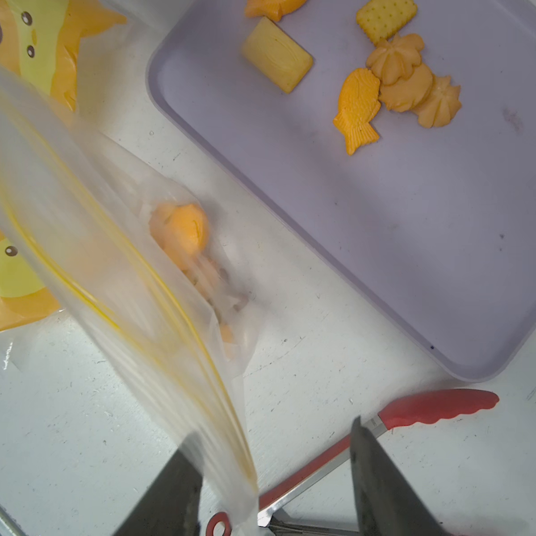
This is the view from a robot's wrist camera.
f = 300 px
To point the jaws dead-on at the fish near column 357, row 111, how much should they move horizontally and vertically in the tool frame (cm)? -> Right: 8.9 cm, up: 9.1 cm
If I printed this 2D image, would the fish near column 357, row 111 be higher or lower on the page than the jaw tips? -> Higher
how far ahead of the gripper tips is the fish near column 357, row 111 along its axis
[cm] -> Roughly 23.6 cm
